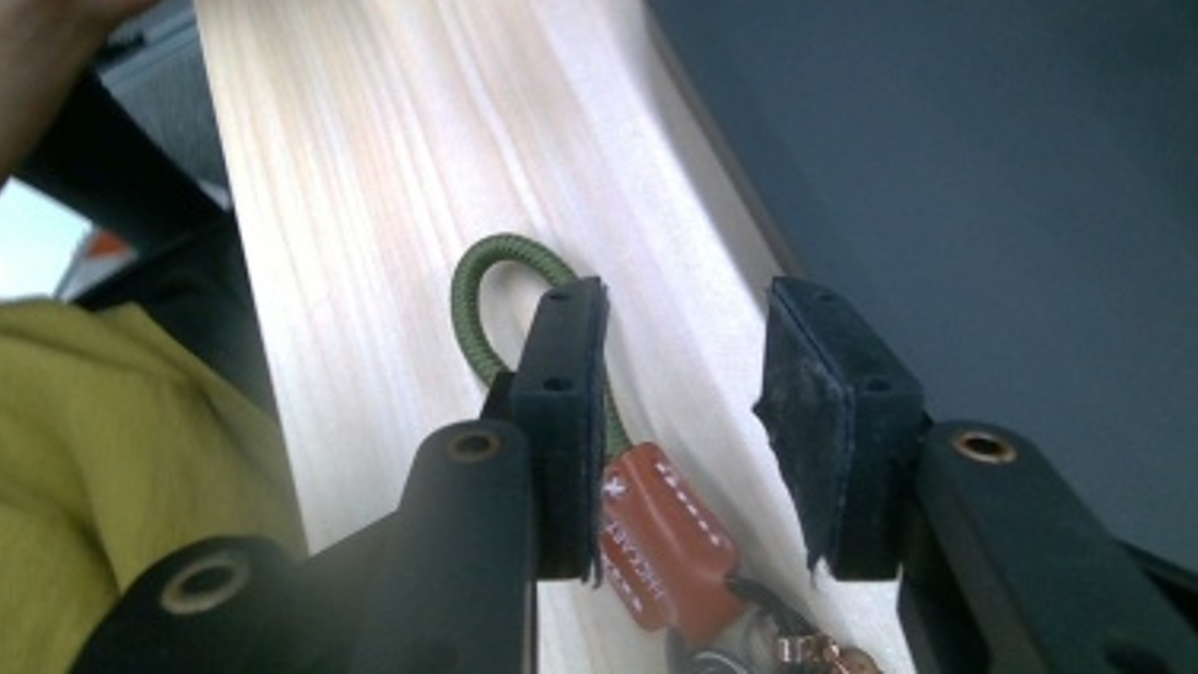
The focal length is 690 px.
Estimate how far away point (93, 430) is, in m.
0.231
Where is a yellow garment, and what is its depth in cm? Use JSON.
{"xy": [119, 459], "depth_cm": 22.6}
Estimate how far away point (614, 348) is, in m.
0.170
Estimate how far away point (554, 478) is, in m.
0.075
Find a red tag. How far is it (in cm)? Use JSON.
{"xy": [668, 551], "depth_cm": 14.4}
